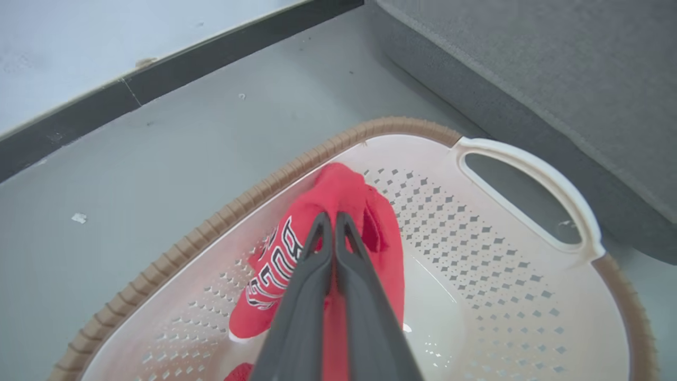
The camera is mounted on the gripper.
Say whether the pale scrap near (79, 218) sits closer to the lens than the dark skirting near (212, 52) does.
Answer:
Yep.
Say whether point (525, 41) sits closer to the lens than point (222, 47) does.
Answer:
Yep.
Say whether point (151, 291) sits closer to the lens than point (541, 256) does.
Answer:
Yep.
Say whether point (488, 18) sits closer to the lens than point (246, 230) does.
Answer:
Nope.
Estimate the distance between the camera and point (246, 66). Give it in m. Digits only.
Answer:
0.421
Estimate the distance that separates the dark skirting near (212, 52) and point (525, 41). Give it in m. Digits only.
Answer:
0.389
Estimate, in the real 3D scene, the distance from the pale scrap near (79, 218) to point (246, 66). Give it in m. Digits only.
Answer:
0.307
Say how far point (151, 291) is from point (222, 47). Give it in m. Digits only.
Answer:
0.365
